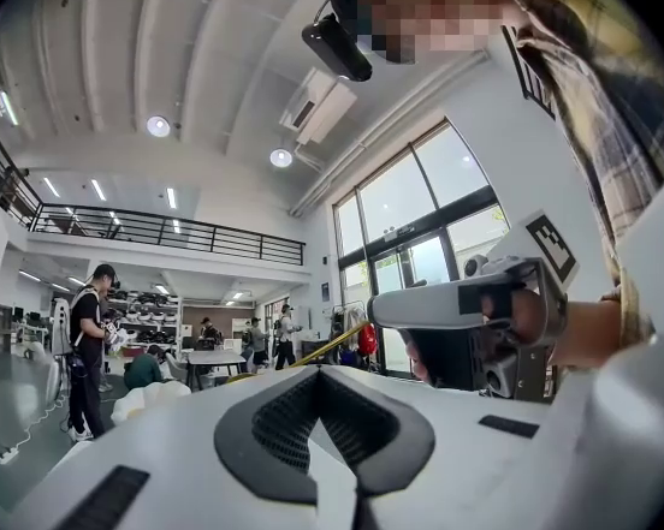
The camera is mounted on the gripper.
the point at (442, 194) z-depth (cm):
278
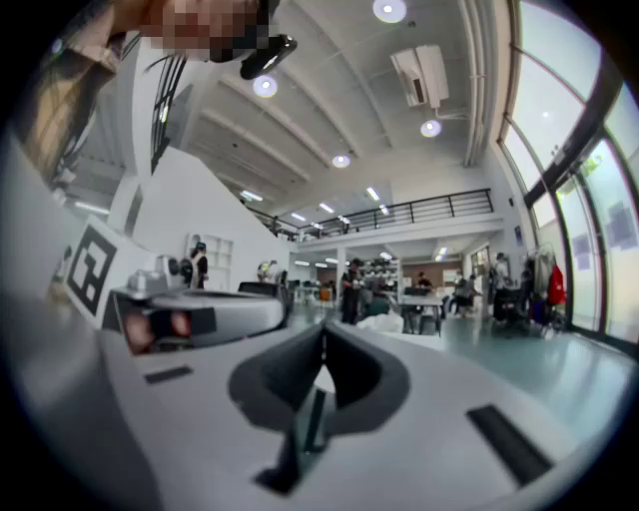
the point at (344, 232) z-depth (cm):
625
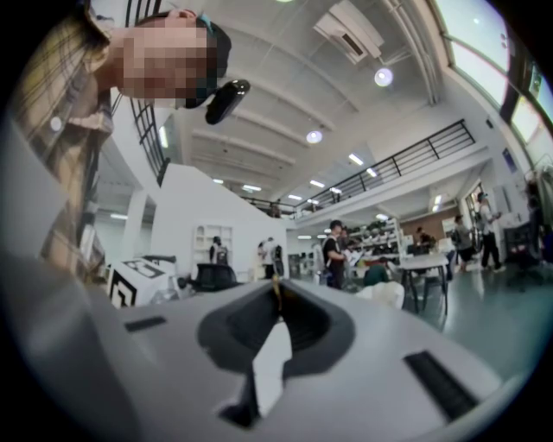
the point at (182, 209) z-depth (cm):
282
